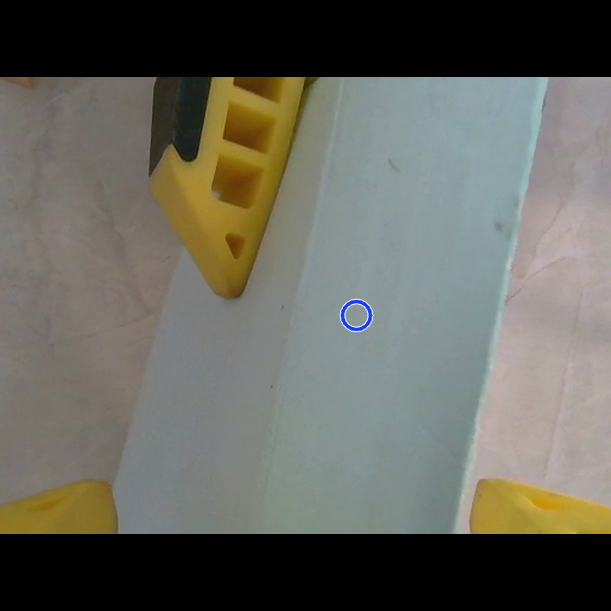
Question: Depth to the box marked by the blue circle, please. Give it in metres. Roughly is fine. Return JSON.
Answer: {"estimate_m": 0.08}

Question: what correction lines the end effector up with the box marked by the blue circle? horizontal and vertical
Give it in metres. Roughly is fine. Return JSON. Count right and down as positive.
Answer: {"right_m": 0.01, "down_m": -0.04}

